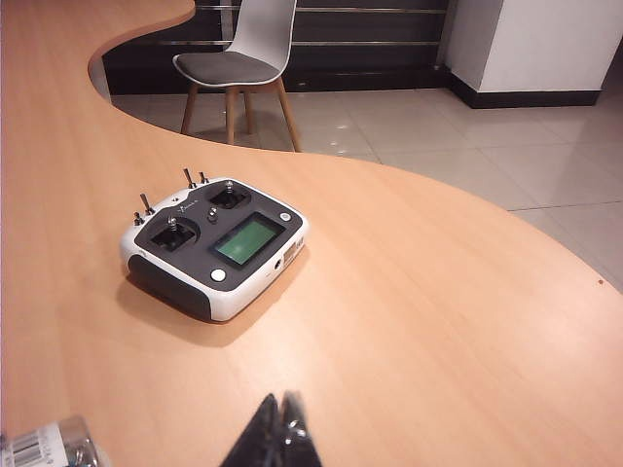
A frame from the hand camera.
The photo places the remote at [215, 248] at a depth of 46 centimetres.
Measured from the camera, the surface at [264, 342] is 42 centimetres away.
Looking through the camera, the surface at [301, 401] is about 38 centimetres away.
